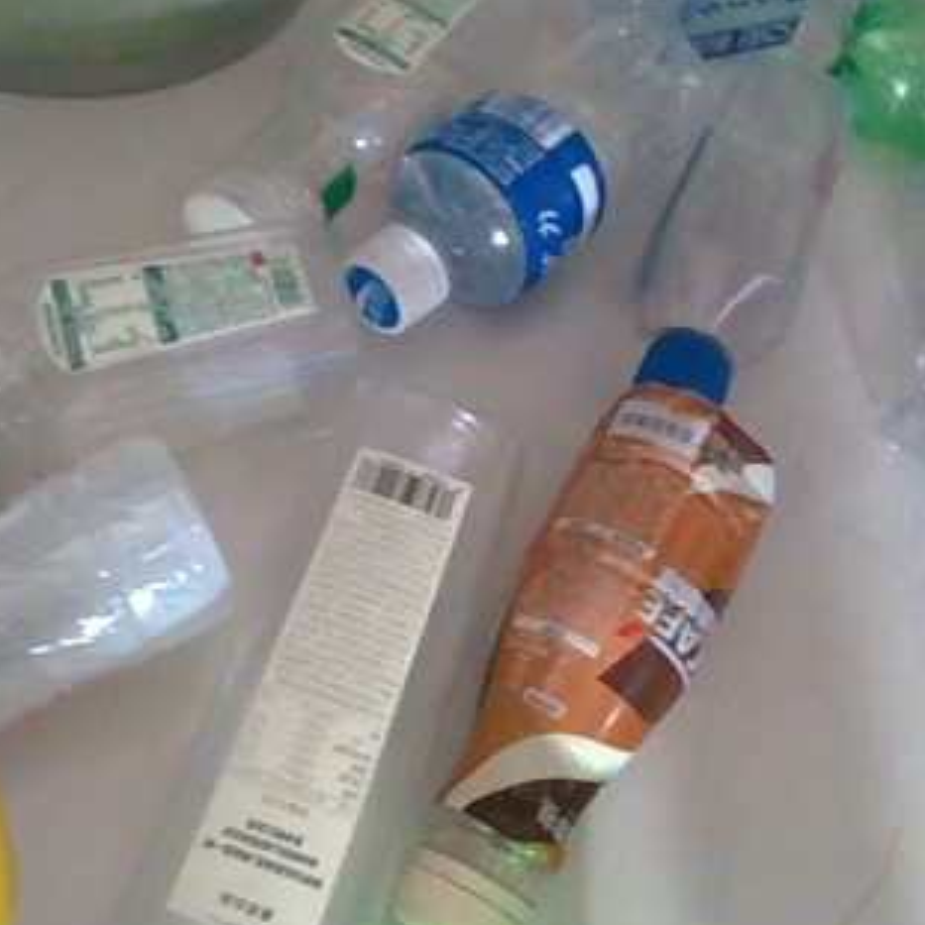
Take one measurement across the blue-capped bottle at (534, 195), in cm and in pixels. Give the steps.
Physical size ≈ 5.7 cm
Edges: (473, 106), (569, 245)
Size in the image = √((569 − 473)² + (245 − 106)²) = 169 px
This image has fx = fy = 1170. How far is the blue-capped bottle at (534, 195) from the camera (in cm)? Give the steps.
Distance from the camera = focal length × physical size ÷ size in the image = 1170 × 5.7 ÷ 169 = 39.5 cm
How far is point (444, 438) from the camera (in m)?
0.328
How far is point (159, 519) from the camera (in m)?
0.296
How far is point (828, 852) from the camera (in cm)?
34.2
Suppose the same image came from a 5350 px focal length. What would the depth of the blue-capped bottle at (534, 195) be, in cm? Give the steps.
Distance from the camera = focal length × physical size ÷ size in the image = 5350 × 5.7 ÷ 169 = 180.4 cm
